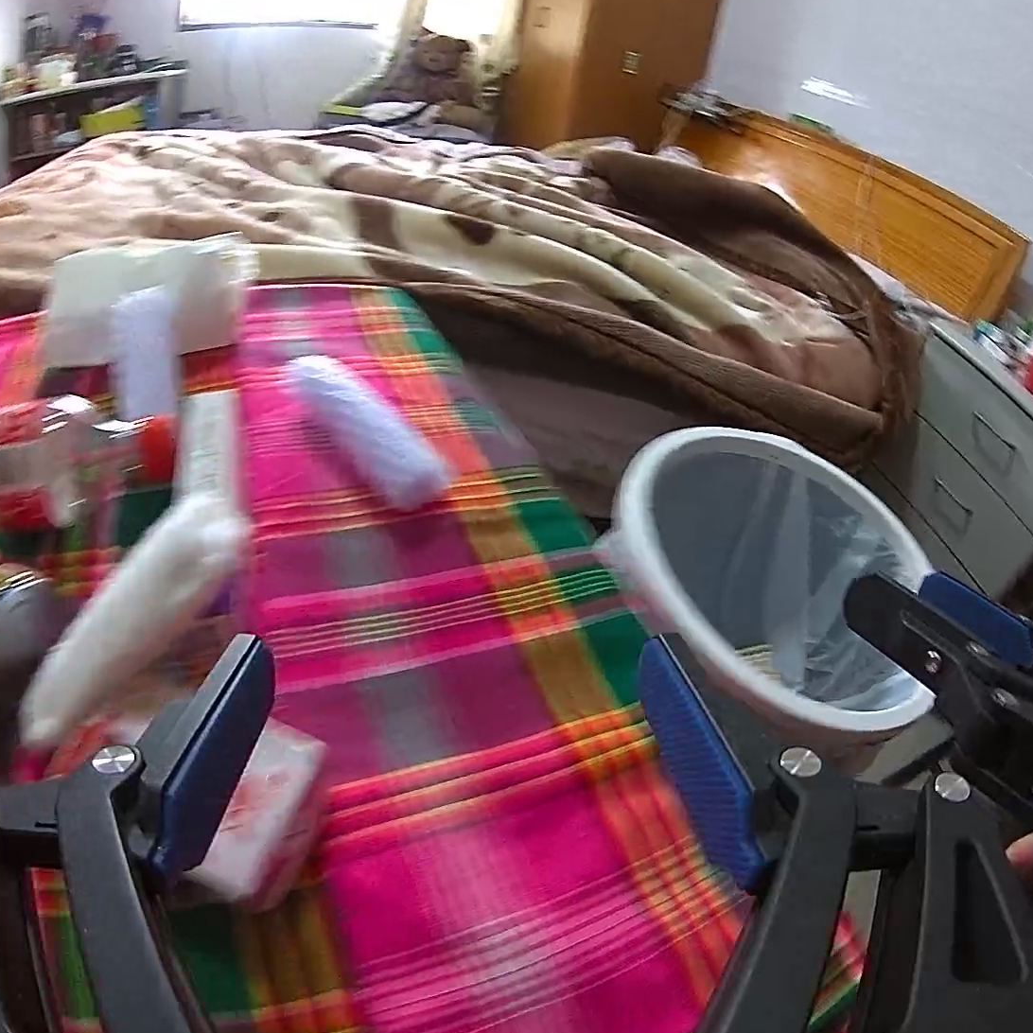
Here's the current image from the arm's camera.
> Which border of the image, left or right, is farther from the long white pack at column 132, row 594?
Right
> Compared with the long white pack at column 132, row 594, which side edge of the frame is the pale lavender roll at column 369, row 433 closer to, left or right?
Right
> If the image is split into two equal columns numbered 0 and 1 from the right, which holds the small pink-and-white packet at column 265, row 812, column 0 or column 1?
Column 1
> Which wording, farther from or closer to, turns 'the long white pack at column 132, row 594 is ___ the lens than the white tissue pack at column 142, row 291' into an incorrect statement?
Farther from
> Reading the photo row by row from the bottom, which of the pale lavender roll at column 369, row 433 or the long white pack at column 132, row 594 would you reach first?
The long white pack
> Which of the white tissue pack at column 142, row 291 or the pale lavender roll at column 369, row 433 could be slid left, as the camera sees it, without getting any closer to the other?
The white tissue pack
